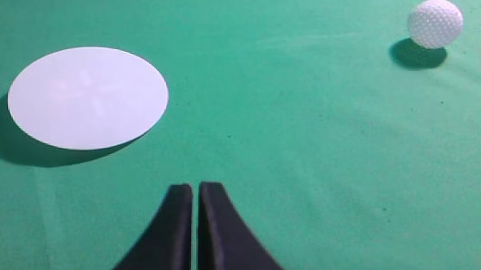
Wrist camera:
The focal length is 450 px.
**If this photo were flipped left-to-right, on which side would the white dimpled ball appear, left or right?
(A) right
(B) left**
B

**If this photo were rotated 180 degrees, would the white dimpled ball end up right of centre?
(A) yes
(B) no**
B

